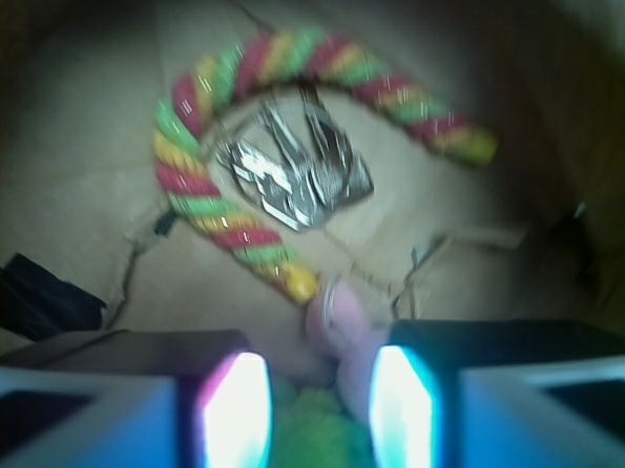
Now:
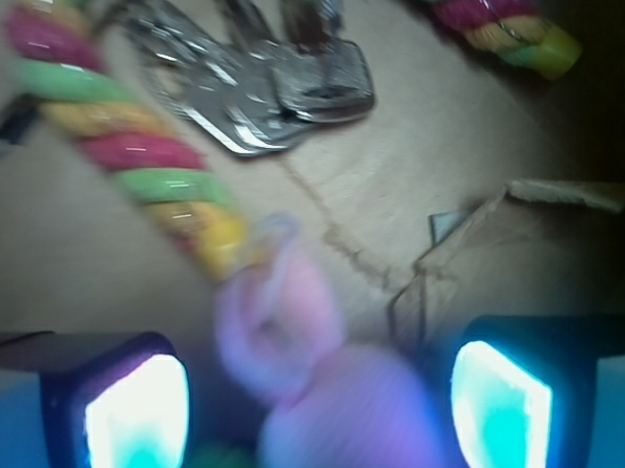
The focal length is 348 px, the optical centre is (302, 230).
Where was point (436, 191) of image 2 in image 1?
[414, 235]
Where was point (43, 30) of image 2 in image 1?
[184, 178]
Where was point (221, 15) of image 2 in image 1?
[276, 144]
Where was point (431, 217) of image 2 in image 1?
[413, 249]
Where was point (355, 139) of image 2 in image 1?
[363, 210]
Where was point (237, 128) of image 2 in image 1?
[295, 215]
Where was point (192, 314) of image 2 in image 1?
[279, 322]
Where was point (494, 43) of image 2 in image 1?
[442, 146]
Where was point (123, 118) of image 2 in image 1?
[236, 222]
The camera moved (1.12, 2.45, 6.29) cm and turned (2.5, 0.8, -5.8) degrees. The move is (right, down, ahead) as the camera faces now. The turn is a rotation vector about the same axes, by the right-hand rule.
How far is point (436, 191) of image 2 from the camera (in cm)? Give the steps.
Match in image 1: (414, 235)
Lens distortion: small
With the camera's turn undone = (414, 235) rotated by (-2.5, -0.8, 5.8) degrees = (407, 261)
Parallax in y = 261 - 191 = 70 px
Pixels from centre = 261 - 230 = 31 px
Depth = (focal length * move down - pixels from centre * move ahead) / parallax = (348 * 2.45 - 31 * 6.29) / 70 = (852.6 - 194.99) / 70 = 657.61 / 70 = 9.4 cm
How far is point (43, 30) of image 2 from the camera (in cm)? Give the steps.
Match in image 1: (184, 178)
Lens distortion: too large to triangulate
Depth by eye: about 6.8 cm
